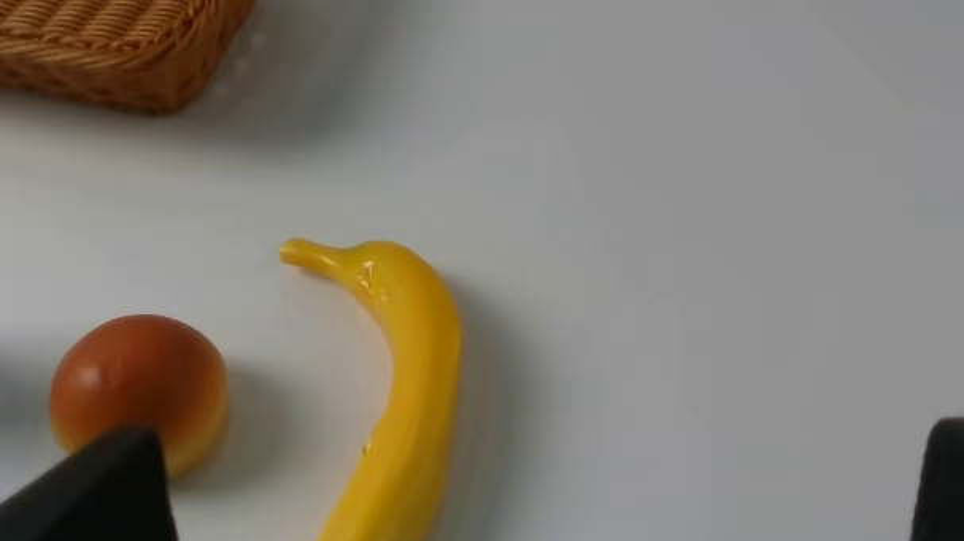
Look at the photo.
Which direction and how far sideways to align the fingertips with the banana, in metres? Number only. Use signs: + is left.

0.050

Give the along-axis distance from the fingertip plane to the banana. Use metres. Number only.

0.173

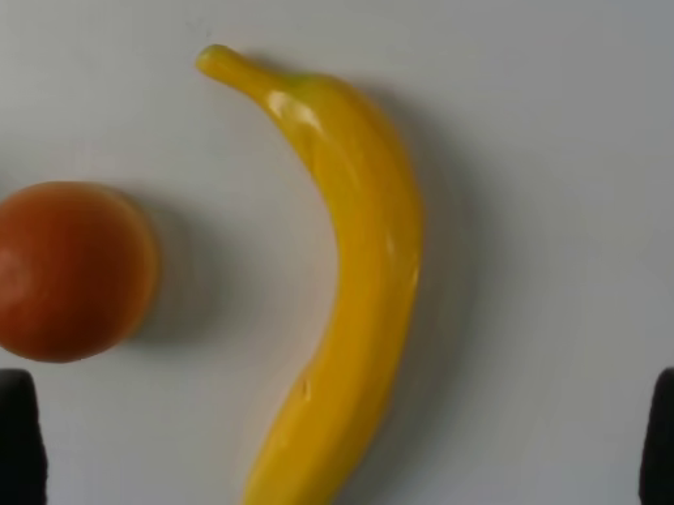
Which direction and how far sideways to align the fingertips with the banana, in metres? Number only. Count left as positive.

-0.010

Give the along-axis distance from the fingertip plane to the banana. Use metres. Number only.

0.150

